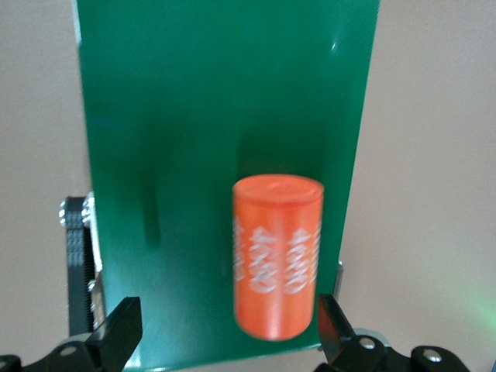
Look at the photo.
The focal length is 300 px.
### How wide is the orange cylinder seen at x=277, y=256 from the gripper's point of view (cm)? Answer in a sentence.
The physical width of the orange cylinder seen at x=277, y=256 comes out to 4.5 centimetres.

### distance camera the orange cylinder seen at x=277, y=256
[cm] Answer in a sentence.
From the lens, the orange cylinder seen at x=277, y=256 is about 14.7 centimetres away.

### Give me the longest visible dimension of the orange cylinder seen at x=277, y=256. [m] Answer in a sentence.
The maximum extent of the orange cylinder seen at x=277, y=256 is roughly 0.091 metres.

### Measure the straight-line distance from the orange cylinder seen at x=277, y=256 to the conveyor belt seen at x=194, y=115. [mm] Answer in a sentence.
The real-world distance between the orange cylinder seen at x=277, y=256 and the conveyor belt seen at x=194, y=115 is approximately 83 millimetres.

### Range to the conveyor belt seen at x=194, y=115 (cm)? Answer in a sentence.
Seen from the camera, the conveyor belt seen at x=194, y=115 lies at a depth of 15.5 centimetres.

